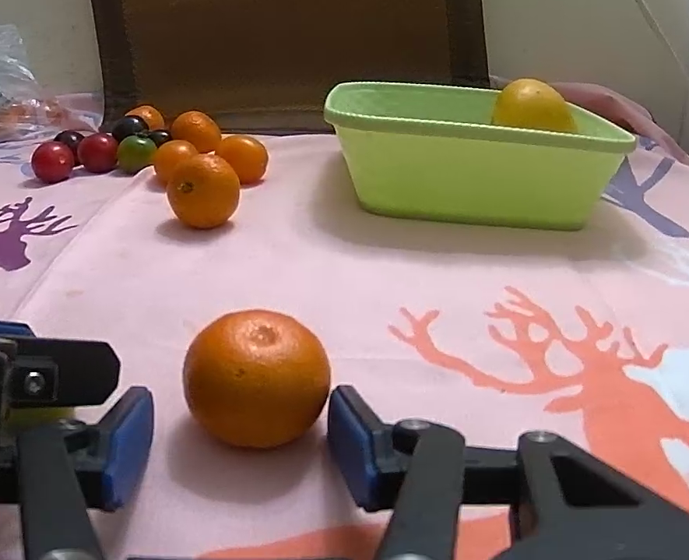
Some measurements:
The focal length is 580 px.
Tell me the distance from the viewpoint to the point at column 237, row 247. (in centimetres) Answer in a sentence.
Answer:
The point at column 237, row 247 has a depth from the camera of 26.4cm.
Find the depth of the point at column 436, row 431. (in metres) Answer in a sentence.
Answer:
The point at column 436, row 431 appears at a camera distance of 0.100m.
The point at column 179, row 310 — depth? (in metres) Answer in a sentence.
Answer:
The camera is separated from the point at column 179, row 310 by 0.213m.
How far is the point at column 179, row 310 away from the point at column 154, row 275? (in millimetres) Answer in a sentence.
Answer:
The 3D distance between the point at column 179, row 310 and the point at column 154, row 275 comes to 33mm.
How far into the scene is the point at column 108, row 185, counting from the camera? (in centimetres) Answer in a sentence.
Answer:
The depth of the point at column 108, row 185 is 34.0cm.
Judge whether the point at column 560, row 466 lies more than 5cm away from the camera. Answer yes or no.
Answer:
Yes.
